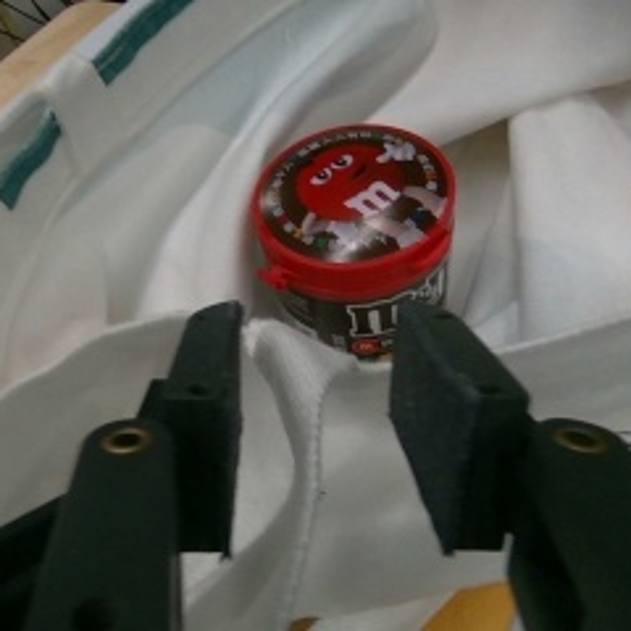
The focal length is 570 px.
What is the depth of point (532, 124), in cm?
22.6
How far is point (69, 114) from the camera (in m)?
0.182
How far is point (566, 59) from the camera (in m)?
0.235
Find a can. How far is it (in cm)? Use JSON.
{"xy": [353, 206], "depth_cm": 17.3}
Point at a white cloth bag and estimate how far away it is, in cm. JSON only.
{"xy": [616, 111], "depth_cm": 24.5}
